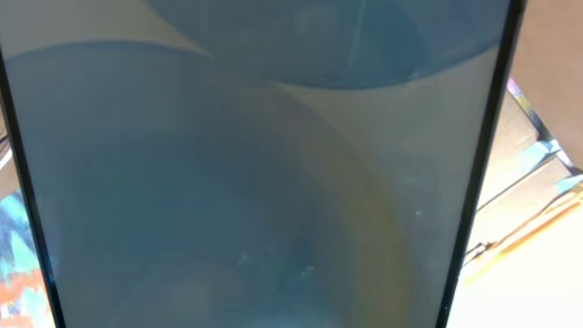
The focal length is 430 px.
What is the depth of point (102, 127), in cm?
6.8
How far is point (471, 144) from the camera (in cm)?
6.8
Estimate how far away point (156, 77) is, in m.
0.065
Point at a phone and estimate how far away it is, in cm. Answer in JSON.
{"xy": [251, 120], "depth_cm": 6.8}
